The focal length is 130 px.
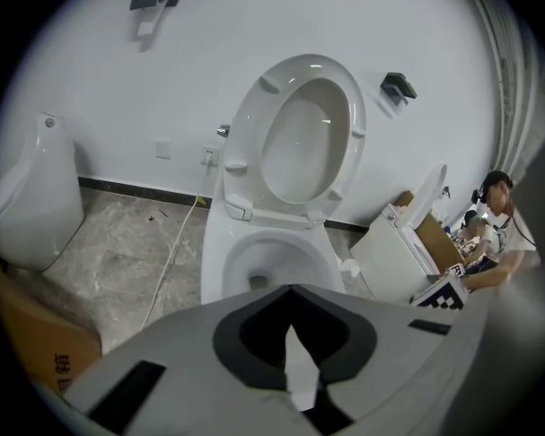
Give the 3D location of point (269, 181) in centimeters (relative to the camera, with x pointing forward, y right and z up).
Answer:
(34.9, -0.8, 9.6)

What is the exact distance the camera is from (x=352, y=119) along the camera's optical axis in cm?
25.8

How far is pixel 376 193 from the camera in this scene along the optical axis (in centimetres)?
88.9

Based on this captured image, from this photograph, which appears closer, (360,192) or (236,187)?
(236,187)

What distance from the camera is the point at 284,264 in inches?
18.87

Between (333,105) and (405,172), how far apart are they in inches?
39.89

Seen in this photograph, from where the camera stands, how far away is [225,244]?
0.303 m

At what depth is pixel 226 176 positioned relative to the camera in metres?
0.294

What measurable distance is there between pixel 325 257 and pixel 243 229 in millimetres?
250

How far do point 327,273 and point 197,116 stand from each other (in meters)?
0.770

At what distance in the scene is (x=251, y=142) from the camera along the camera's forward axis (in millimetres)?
258

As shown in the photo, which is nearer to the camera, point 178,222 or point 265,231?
point 265,231

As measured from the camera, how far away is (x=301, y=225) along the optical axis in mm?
401

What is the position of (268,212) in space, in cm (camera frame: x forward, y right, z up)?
(36.8, -1.0, 1.6)

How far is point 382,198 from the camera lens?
935 mm

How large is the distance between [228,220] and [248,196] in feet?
0.273

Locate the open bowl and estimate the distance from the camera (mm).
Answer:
(216,261), 268 mm
